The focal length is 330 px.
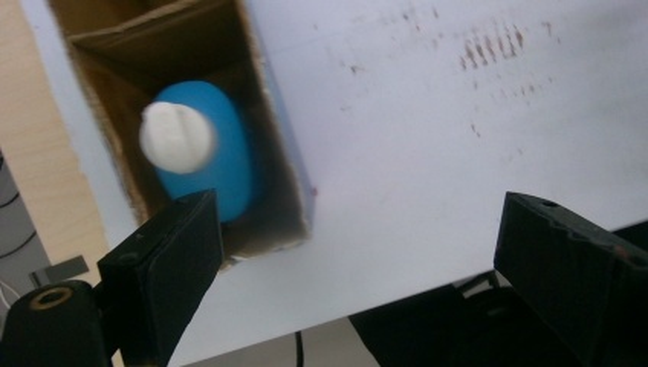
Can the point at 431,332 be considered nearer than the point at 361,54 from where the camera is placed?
No

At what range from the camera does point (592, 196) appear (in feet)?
1.240

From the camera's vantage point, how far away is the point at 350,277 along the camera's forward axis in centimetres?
37.4

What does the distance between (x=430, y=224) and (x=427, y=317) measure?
20.1 cm

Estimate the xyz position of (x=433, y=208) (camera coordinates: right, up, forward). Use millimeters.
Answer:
(122, -27, 371)

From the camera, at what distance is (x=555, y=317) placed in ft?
0.247

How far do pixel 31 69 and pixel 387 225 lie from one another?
16.36 inches

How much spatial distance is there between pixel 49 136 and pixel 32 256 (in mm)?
916

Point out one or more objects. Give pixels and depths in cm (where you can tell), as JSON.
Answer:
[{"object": "bottle", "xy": [214, 153], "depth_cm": 16.9}, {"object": "box", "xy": [285, 191]}]

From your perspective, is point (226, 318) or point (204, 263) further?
point (226, 318)

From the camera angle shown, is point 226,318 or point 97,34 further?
point 226,318

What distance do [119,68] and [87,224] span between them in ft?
0.762

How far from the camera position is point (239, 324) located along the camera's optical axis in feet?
1.226

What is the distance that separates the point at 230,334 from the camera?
1.228 ft

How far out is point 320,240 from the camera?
1.208 feet

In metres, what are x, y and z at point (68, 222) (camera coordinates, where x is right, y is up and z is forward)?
(-0.288, -0.043, 0.369)

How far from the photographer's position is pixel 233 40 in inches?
10.33

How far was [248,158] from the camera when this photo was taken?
7.73 inches
